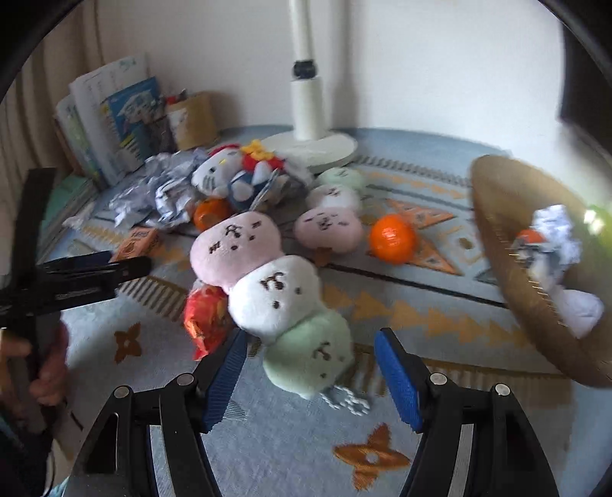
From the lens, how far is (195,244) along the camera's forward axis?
12.4cm

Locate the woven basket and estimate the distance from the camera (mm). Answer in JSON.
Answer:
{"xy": [508, 245], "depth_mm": 96}

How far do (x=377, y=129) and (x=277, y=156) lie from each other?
23.4 centimetres

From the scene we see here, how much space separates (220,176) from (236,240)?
112mm

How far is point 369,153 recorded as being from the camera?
32.2 cm

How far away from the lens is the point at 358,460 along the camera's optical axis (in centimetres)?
9.9

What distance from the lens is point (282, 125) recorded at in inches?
15.67

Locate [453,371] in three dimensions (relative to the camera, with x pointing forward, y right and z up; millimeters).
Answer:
(125, 97, -67)

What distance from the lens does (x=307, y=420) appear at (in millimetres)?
118

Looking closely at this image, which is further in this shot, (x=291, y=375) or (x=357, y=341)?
(x=357, y=341)

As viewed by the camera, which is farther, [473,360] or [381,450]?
[473,360]

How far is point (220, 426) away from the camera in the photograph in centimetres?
11.5

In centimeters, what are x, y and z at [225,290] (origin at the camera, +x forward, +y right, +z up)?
(12.7, -4.7, -1.1)

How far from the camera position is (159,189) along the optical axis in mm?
215

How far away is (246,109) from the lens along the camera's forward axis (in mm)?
390

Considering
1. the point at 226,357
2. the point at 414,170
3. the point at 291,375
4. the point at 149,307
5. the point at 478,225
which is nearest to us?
the point at 226,357

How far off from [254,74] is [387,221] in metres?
0.41

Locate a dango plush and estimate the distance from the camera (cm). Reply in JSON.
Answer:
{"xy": [275, 286], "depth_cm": 11.7}

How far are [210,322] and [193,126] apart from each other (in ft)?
1.40
